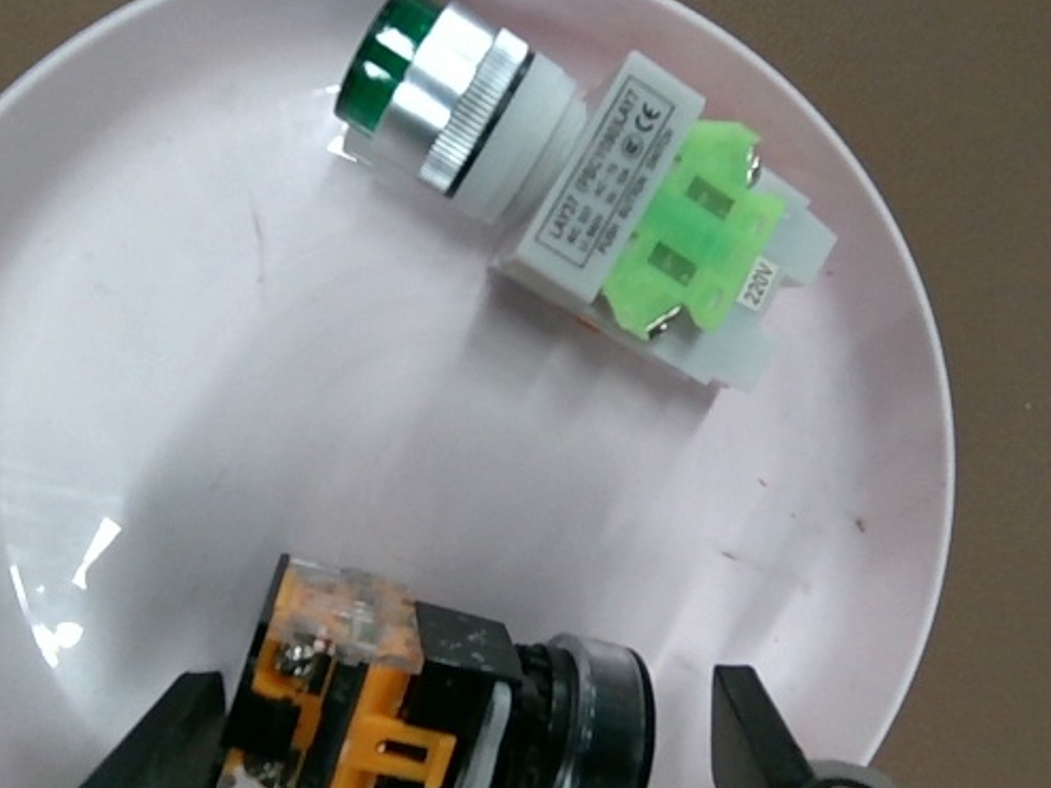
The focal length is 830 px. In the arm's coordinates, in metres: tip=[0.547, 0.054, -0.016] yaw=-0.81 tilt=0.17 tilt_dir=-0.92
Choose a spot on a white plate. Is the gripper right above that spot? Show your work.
White plate: pixel (147, 319)
Spot straight below the gripper: (473, 688)
Offset right in the image ≈ -0.053 m
Offset up in the image ≈ 0.076 m
Image right, in the arm's axes = (cos(yaw), sin(yaw)) = (cos(-0.81), sin(-0.81)) = (0.689, -0.724)
Image up, in the arm's axes = (-sin(yaw), cos(yaw)) = (0.724, 0.689)
Move = offset right × image right + offset up × image up = -0.053 × (0.689, -0.724) + 0.076 × (0.724, 0.689) = (0.019, 0.091) m
New position = tip + move = (0.547, 0.054) + (0.019, 0.091) = (0.566, 0.145) m
Distance to move = √(0.019² + 0.091²) = 0.093 m
Lined up (within 0.02 m)? 0.093 ≥ 0.02, so no
